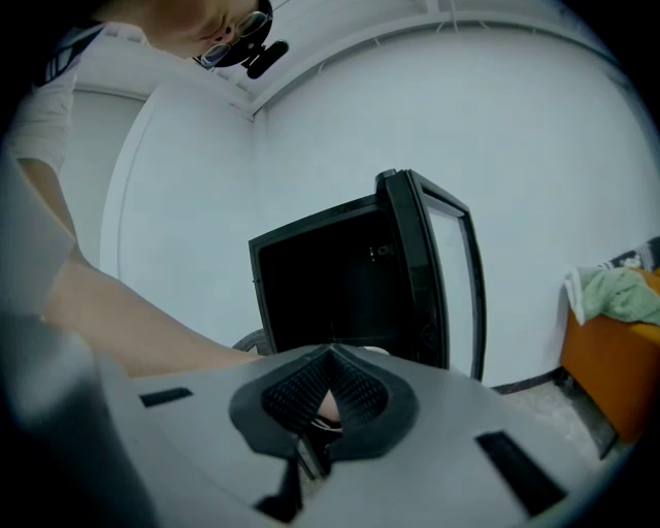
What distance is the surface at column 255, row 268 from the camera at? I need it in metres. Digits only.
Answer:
0.374
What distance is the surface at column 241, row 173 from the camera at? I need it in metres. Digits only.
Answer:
1.043
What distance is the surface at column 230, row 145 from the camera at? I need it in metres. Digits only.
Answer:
0.959
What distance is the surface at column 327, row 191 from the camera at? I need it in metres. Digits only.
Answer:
0.906
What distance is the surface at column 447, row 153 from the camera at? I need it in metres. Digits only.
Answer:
0.594
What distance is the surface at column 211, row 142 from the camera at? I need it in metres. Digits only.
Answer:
0.816
